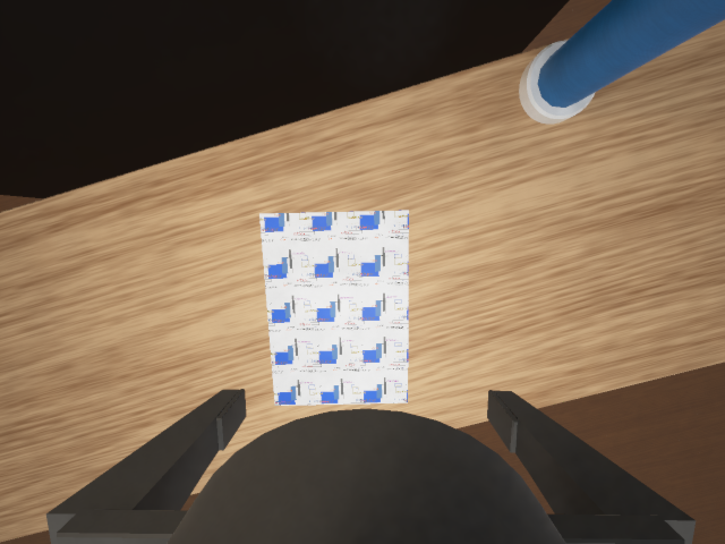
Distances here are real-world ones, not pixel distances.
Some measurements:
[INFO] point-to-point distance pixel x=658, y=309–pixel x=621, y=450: 153.0 centimetres
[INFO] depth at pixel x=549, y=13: 71.4 centimetres
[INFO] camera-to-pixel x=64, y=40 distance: 42.2 centimetres
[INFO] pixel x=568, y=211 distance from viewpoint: 38.6 centimetres
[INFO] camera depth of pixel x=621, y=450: 137.0 centimetres
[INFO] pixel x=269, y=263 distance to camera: 39.8 centimetres
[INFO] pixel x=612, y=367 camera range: 42.4 centimetres
